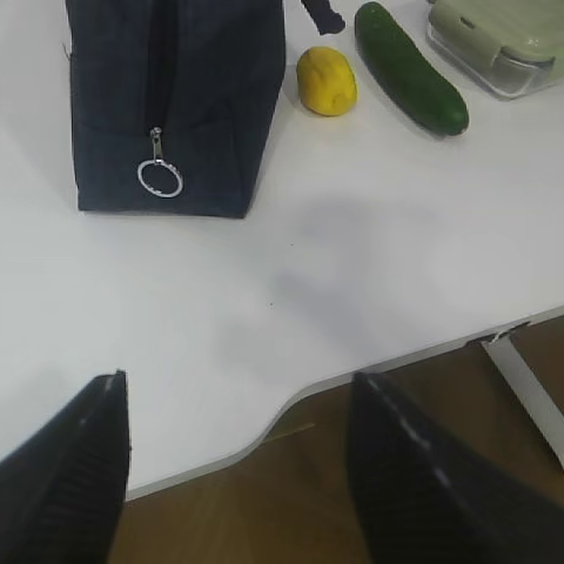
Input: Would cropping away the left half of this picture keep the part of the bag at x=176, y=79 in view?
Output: no
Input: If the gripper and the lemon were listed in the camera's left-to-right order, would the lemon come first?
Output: no
